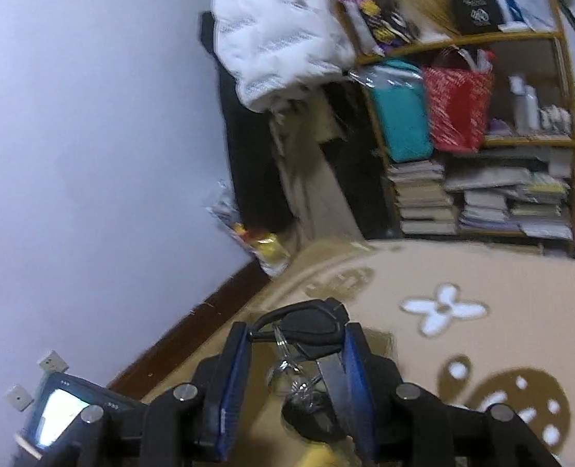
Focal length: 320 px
Can you see the white puffy coat? True or false?
True.
Is it the spot at pixel 92,358 or the shelf @ 525,141 that's closer to the camera? If something is missing from the image, reply can't see it.
shelf @ 525,141
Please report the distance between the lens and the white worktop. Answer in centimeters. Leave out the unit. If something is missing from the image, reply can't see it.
can't see it
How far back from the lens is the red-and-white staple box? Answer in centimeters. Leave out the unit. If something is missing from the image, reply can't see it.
can't see it
